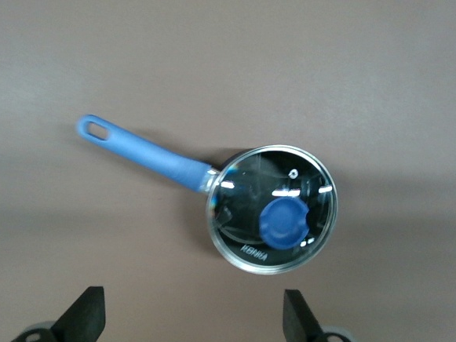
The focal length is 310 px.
Which direction and how far sideways to align the fingertips with the blue knob at (282, 223)? Reply in plain English.
The left-right offset of the blue knob at (282, 223) with respect to the end effector is 8.9 centimetres to the right.

In the wrist camera, up or down from the end effector centerline, how far is the blue knob at (282, 223)? Reply in plain English.
In the wrist camera image, the vertical offset of the blue knob at (282, 223) from the gripper's pointing line is 1.0 centimetres up.

Please estimate how far the blue knob at (282, 223) lies ahead of the gripper tips along its pointing axis. Reply in plain English.
The fingertips would come level with the blue knob at (282, 223) after a forward move of 18.4 centimetres.

